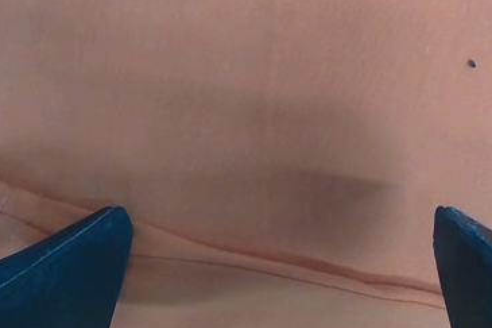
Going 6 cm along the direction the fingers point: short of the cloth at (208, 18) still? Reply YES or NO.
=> NO
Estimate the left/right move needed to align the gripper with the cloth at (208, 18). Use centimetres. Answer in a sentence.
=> The side-to-side move that centers the gripper on the cloth at (208, 18) is 1.9 cm to the left.
